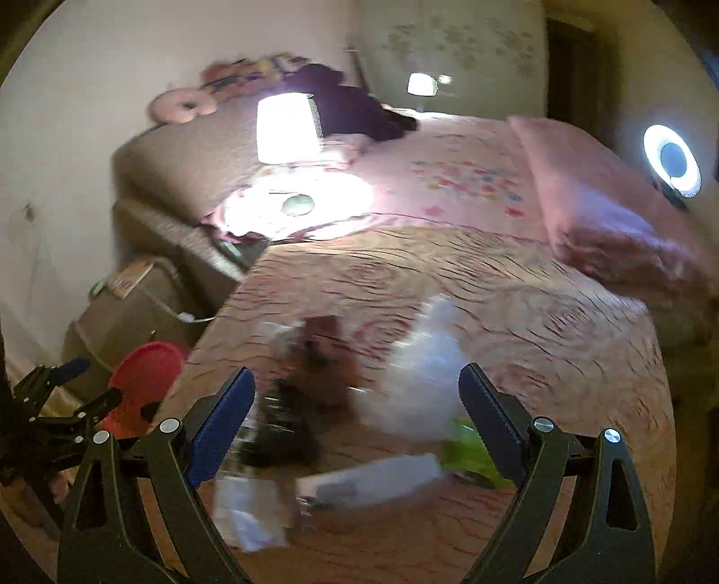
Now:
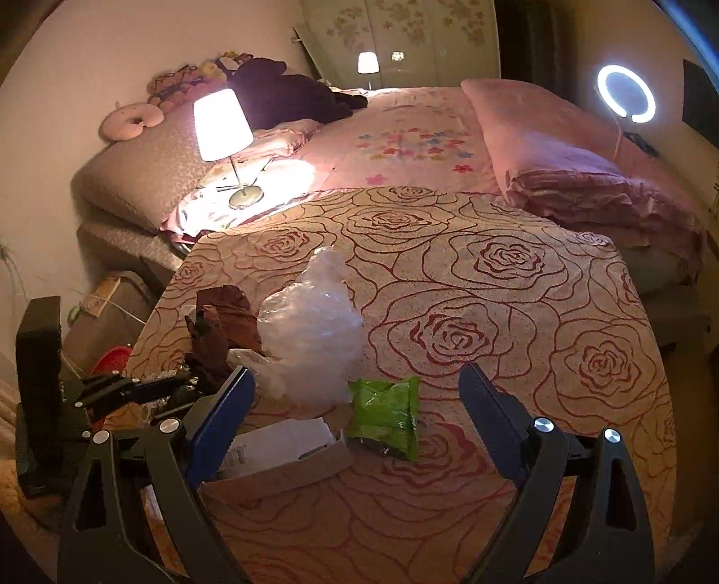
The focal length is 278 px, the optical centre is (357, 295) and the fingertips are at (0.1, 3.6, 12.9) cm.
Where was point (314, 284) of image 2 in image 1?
[436, 333]
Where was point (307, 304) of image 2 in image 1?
[431, 351]
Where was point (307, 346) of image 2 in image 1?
[435, 391]
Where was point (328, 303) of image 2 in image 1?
[449, 352]
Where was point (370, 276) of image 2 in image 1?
[460, 322]
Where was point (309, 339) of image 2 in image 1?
[435, 385]
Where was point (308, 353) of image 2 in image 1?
[435, 398]
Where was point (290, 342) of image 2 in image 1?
[419, 387]
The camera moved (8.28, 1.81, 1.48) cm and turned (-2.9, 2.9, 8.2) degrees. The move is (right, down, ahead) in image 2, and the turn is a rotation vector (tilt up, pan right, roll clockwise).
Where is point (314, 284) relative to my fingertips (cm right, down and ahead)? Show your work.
Match in image 1: (436, 333)
Lens distortion: small
With the camera's turn undone = (436, 333) rotated by (2.9, -2.9, -8.2) degrees = (424, 308)
Shift in x = 424 - 314 = 110 px
Pixels from centre = 424 - 357 = 67 px
Depth = (focal length × move right - pixels from centre × move ahead) / shift = (278 × 8.28 - 67 × 1.48) / 110 = (2301.84 - 99.16) / 110 = 2202.68 / 110 = 20.0 cm
Right of the camera = (x - centre x) × depth / focal length = (314 - 357) × 20.0 / 278 = -3.1 cm
Down from the camera = (y - centre y) × depth / focal length = (284 - 295) × 20.0 / 278 = -0.8 cm
From the fingertips = (right, down, depth) - fingertips = (-3.1, -0.8, 20.0) - (0.1, 3.6, 12.9) = (-3.2, -4.4, 7.1) cm
Would closing now pinch that exact spot? no
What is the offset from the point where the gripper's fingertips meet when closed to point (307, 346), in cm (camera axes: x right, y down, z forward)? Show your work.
Match in image 1: (435, 391)
Lens distortion: small
With the camera's turn undone = (435, 391) rotated by (2.9, -2.9, -8.2) degrees = (430, 364)
Shift in x = 430 - 307 = 123 px
Pixels from centre = 430 - 357 = 73 px
Depth = (focal length × move right - pixels from centre × move ahead) / shift = (278 × 8.28 - 73 × 1.48) / 123 = (2301.84 - 108.04) / 123 = 2193.8 / 123 = 17.8 cm
Right of the camera = (x - centre x) × depth / focal length = (307 - 357) × 17.8 / 278 = -3.2 cm
Down from the camera = (y - centre y) × depth / focal length = (346 - 295) × 17.8 / 278 = 3.3 cm
From the fingertips = (right, down, depth) - fingertips = (-3.2, 3.3, 17.8) - (0.1, 3.6, 12.9) = (-3.3, -0.3, 4.9) cm
Would closing now pinch that exact spot? no
